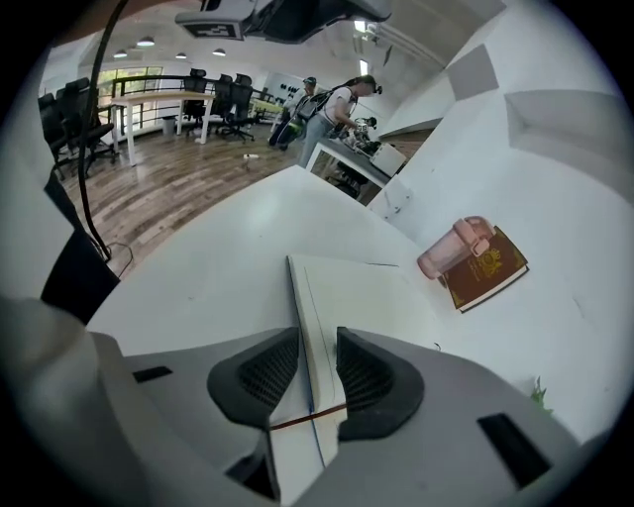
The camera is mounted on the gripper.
Looking through the camera, the white open notebook seen at (358,286) is about 17 cm away.
Measured point to point, the white open notebook seen at (358,286) and the spot at pixel (345,152) are 141 cm apart.
Of the spot at pixel (315,208) and the spot at pixel (345,152), nearest the camera position is the spot at pixel (315,208).
